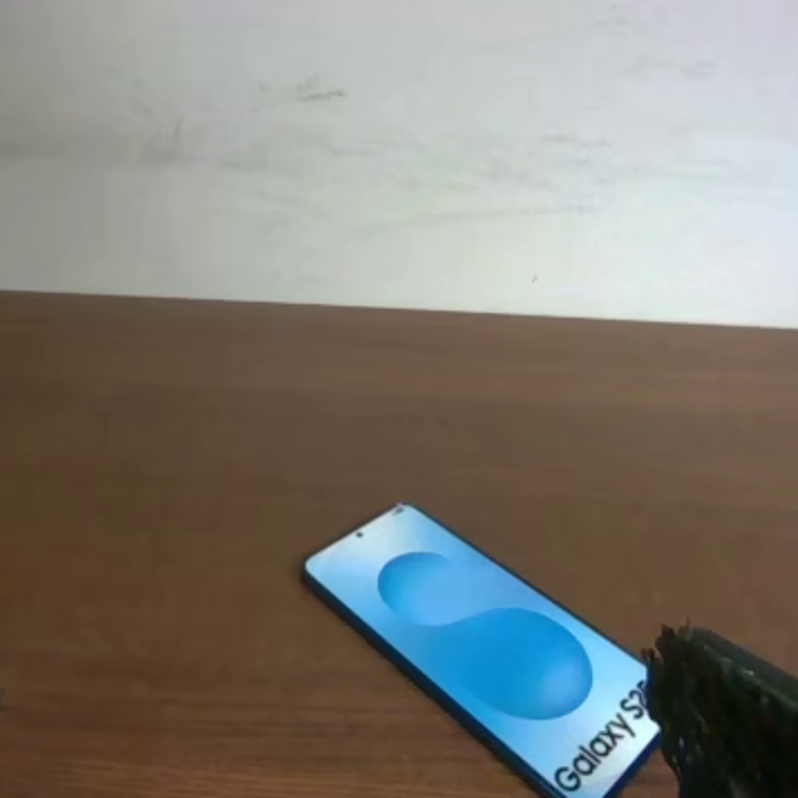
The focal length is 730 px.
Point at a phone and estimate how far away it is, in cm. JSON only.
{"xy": [517, 667], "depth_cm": 29.5}
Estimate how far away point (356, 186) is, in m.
0.57
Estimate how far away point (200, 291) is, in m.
0.62
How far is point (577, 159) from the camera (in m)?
0.55
